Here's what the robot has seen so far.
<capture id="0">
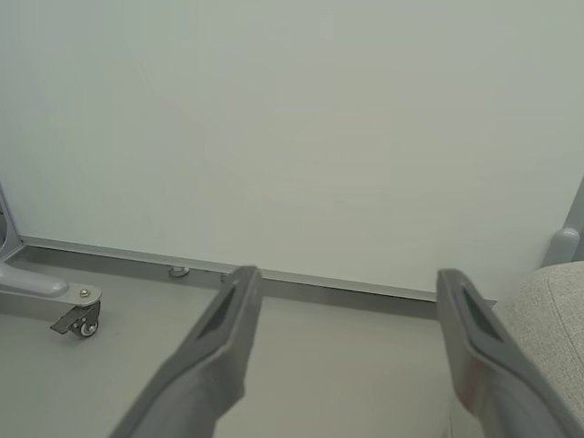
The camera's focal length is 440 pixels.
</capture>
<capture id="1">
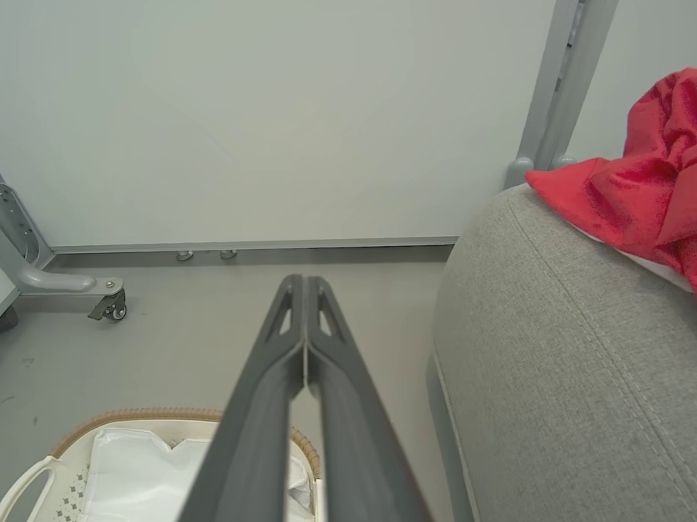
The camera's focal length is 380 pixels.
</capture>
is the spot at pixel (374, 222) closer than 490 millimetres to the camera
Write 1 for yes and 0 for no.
0
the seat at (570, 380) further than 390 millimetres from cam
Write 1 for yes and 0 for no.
0
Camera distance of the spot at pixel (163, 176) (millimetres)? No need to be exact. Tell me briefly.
Somewhere near 657 millimetres.
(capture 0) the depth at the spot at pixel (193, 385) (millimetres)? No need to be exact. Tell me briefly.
About 77 millimetres.
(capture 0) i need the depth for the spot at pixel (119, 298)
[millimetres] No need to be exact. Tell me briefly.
Close to 845 millimetres.
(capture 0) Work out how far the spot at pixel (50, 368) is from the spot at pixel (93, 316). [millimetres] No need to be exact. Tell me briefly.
My estimate is 97 millimetres.
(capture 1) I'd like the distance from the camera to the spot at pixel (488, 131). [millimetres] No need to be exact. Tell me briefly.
Its depth is about 635 millimetres.
